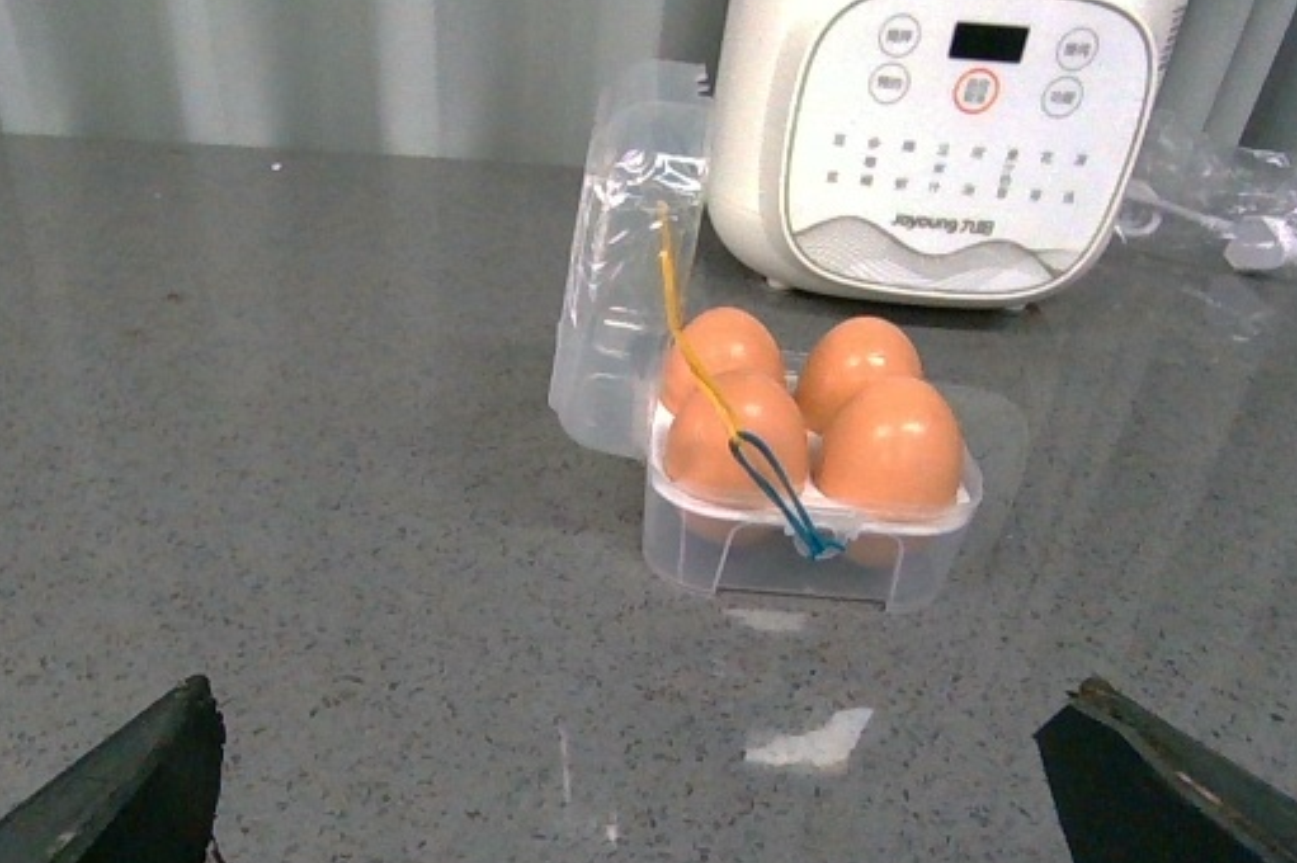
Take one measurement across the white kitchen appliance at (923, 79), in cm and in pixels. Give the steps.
Real size ≈ 19.4 cm
Endpoints: (720, 64), (1153, 97)
Size in the image = √((1153 - 720)² + (97 - 64)²) = 434 px
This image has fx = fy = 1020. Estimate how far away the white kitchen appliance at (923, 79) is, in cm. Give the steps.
Distance = focal length · real size / size in the image = 1020 · 19.4 / 434 = 45.6 cm
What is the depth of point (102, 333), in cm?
45.9
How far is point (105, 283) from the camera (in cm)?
51.0
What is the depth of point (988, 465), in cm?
39.6
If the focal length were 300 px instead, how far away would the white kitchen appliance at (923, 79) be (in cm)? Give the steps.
Distance = focal length · real size / size in the image = 300 · 19.4 / 434 = 13.4 cm
